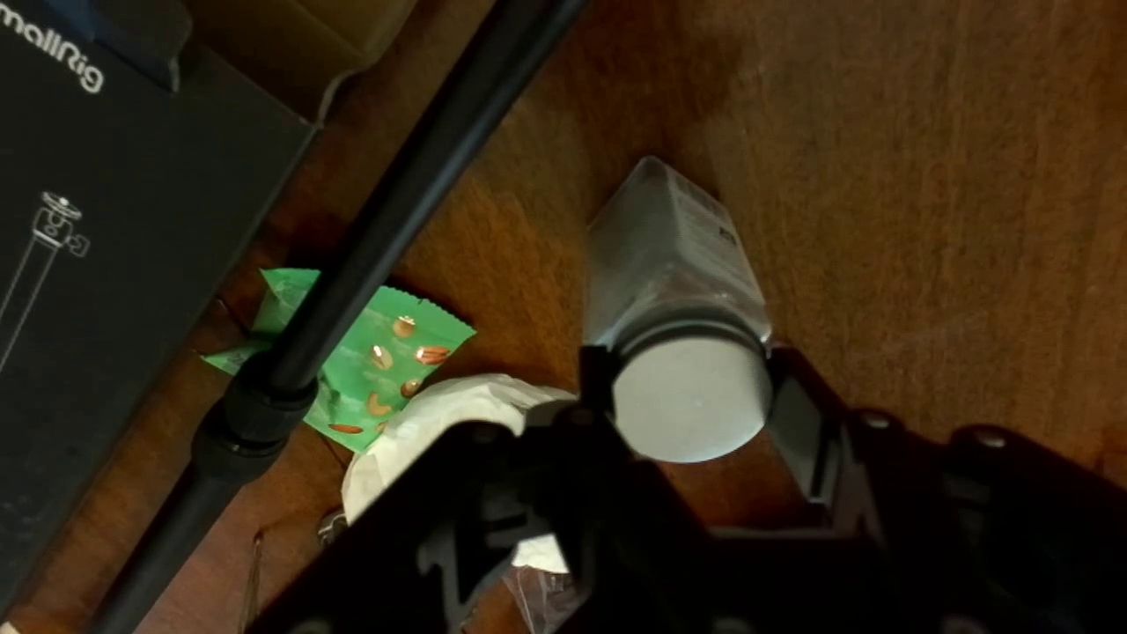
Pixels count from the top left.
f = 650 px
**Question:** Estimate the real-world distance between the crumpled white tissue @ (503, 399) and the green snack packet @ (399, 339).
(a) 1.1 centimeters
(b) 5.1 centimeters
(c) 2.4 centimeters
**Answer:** (b) 5.1 centimeters

